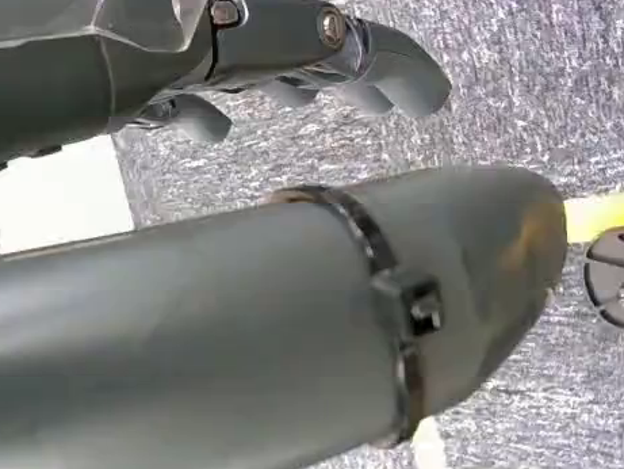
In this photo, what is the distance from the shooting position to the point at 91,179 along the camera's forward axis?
104.8 centimetres

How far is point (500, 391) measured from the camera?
0.69m

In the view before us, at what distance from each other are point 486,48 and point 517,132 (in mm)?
91

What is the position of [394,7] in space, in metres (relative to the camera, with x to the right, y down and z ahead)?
(0.092, -0.253, 0.667)

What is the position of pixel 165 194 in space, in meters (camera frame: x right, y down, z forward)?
(-0.254, -0.069, 1.013)

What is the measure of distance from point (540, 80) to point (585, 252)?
173 mm

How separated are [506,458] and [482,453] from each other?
0.03m

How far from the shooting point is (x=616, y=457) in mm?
618

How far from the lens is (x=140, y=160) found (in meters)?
1.04

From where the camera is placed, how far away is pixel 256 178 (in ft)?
2.83

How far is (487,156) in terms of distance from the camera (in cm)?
63.0

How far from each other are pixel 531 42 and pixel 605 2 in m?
0.07

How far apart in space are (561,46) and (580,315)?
0.874 feet

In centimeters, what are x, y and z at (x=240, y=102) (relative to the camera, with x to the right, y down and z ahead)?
(-10.4, -19.0, 85.1)

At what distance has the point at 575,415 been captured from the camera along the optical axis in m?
0.64

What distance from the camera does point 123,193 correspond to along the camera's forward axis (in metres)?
1.09

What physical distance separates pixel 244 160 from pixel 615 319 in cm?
52.9

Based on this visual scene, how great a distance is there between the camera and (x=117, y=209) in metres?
1.08
